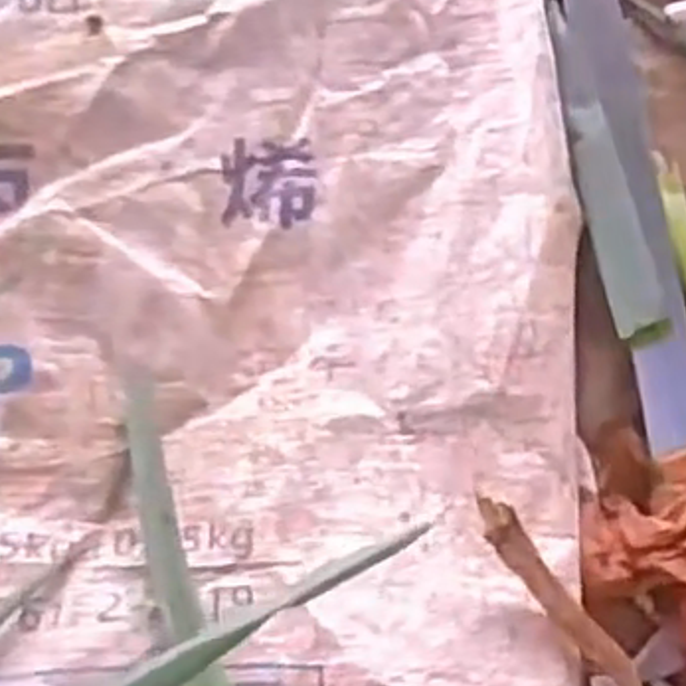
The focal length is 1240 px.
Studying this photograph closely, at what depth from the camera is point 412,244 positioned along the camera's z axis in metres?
0.579

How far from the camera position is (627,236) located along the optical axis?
1.839 ft

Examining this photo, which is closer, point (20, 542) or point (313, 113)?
point (20, 542)

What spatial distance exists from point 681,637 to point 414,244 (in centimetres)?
21.4

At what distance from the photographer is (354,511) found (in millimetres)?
526

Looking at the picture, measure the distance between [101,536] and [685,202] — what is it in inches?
12.04

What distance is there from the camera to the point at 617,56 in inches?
23.36

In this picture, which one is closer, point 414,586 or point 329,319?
point 414,586

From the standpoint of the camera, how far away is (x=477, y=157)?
583 millimetres

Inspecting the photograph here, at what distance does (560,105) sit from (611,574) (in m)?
0.219

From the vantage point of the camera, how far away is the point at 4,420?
0.549m

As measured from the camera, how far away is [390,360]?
55.9cm

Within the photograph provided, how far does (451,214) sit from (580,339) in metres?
0.083

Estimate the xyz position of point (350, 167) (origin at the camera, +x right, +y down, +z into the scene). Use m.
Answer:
(0.004, -0.083, 0.589)

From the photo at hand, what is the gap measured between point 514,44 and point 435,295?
0.429 ft

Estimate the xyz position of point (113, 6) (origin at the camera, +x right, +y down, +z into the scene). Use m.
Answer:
(-0.110, -0.162, 0.614)

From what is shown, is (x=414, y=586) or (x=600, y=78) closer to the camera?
(x=414, y=586)

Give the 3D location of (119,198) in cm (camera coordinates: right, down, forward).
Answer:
(-10.3, -6.7, 58.6)

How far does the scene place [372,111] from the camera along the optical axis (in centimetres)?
59.8

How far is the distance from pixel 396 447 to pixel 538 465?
0.206 ft

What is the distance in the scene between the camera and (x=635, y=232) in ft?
1.838
